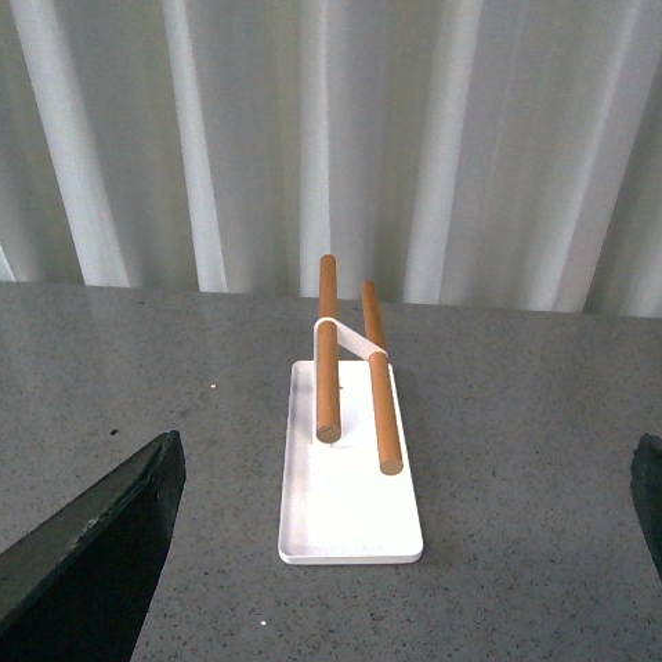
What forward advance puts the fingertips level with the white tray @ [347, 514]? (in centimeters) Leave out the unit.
22.7
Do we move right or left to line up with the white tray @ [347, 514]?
left
